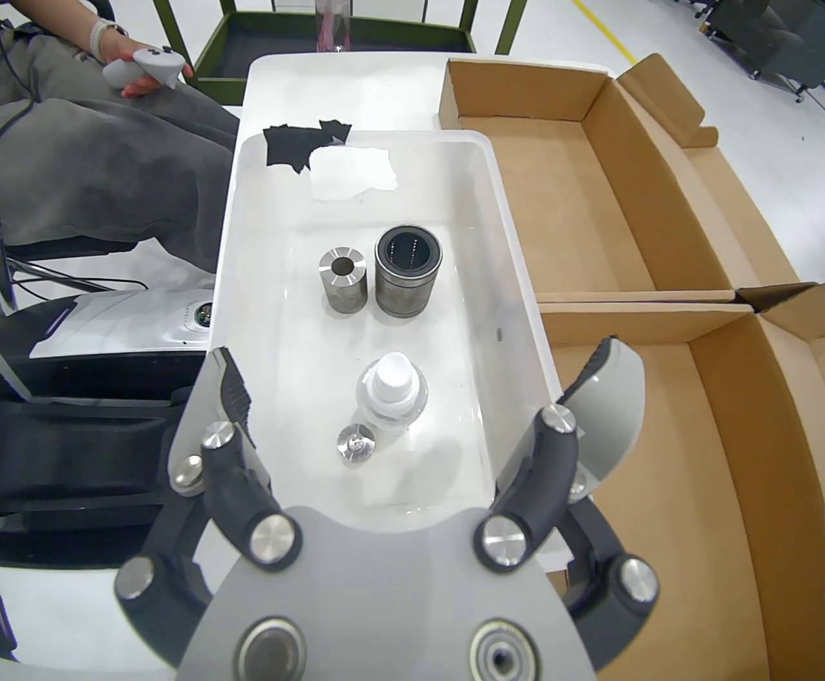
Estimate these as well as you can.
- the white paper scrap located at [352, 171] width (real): 0.044 m
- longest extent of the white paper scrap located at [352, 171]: 0.073 m
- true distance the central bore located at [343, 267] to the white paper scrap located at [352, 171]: 0.086 m
